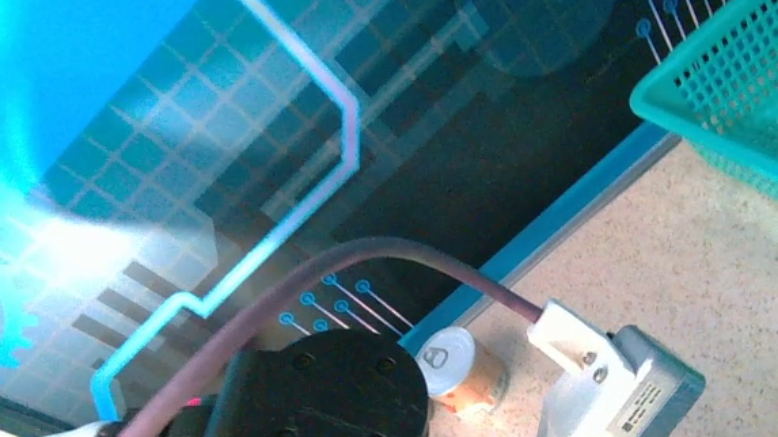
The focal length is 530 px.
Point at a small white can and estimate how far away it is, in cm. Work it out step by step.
Position in the image: (459, 369)
Opposite edges: (426, 343), (495, 405)
Span in the image = √((495 − 426)² + (405 − 343)²) = 93 px
Physical span ≈ 9.1 cm
Depth = focal length × physical span / span in the image = 530 × 9.1 / 93 = 51.9 cm
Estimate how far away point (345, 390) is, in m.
0.169
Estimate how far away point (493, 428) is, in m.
0.512
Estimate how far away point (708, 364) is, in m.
0.415
